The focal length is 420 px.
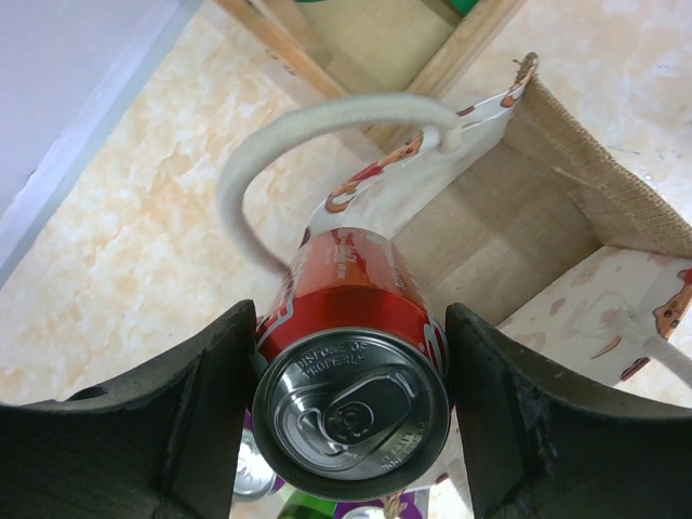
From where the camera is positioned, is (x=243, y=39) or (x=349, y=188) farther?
(x=243, y=39)

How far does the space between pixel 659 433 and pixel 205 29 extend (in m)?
0.458

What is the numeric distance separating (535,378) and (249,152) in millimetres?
96

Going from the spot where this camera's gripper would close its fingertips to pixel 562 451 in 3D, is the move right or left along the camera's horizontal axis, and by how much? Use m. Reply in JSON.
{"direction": "right", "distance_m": 0.031}

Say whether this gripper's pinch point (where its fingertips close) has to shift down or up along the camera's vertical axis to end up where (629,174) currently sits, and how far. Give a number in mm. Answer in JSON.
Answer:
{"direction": "up", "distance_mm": 58}

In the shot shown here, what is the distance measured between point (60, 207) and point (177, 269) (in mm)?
158

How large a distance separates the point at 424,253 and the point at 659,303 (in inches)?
7.10

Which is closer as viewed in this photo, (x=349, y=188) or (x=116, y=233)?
(x=349, y=188)

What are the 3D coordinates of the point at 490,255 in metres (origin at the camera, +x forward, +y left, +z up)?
(0.350, -0.115, 0.004)

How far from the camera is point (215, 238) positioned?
0.410m

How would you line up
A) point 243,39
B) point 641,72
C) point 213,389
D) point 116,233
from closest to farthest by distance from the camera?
point 213,389 < point 641,72 < point 243,39 < point 116,233

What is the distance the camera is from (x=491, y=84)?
0.343 m

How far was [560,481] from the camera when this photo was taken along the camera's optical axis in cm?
6.6

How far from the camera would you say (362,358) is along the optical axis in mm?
109

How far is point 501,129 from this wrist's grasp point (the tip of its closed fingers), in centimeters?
18.3

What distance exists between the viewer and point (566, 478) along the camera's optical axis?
64 millimetres

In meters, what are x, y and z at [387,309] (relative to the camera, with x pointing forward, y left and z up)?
(0.116, -0.010, -0.014)

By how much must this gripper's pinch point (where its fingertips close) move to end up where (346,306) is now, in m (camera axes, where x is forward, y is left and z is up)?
(-0.034, 0.002, 0.007)

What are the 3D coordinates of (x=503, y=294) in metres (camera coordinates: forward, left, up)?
(0.349, -0.126, -0.029)

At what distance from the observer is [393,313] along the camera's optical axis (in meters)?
0.116

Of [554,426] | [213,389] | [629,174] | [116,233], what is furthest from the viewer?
[116,233]

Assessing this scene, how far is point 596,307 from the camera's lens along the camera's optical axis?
25.6cm

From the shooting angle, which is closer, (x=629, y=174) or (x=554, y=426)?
(x=554, y=426)

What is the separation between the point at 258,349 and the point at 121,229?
0.385 meters

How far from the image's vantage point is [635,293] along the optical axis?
230mm

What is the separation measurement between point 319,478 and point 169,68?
1.375 feet

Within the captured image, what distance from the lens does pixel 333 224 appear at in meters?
0.237
